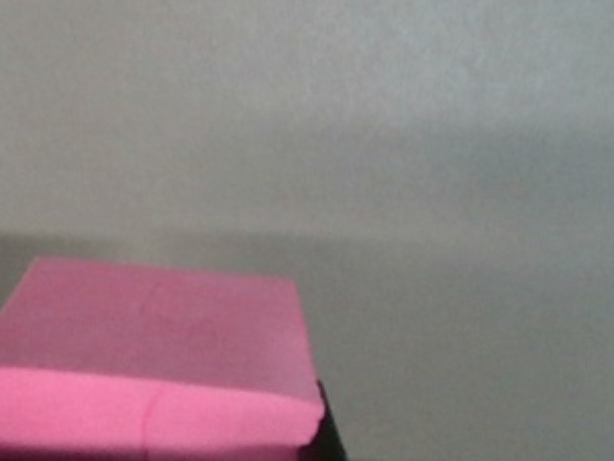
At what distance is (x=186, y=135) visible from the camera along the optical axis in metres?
0.269

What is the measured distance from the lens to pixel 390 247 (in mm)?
301

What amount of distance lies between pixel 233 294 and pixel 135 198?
108 mm

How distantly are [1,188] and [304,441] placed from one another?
0.528 ft

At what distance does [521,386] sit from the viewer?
32.9 cm

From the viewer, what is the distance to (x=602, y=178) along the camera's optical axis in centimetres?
32.4

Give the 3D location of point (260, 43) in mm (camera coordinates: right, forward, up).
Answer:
(-16, 272, 65)

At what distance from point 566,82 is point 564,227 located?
56 mm

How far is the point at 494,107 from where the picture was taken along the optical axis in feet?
0.999

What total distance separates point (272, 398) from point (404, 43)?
0.611 feet

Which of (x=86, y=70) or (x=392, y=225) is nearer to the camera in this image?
(x=86, y=70)

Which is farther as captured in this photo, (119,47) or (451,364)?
(451,364)

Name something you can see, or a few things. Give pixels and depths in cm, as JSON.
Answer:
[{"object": "bright pink block", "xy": [143, 408], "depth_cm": 13.1}]

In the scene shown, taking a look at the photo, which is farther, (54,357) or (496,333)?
(496,333)

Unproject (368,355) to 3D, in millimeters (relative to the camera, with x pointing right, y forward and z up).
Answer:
(21, 306, -46)

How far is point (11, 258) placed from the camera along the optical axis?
258 millimetres

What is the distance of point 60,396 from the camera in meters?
0.130

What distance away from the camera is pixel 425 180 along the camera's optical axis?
0.987 feet
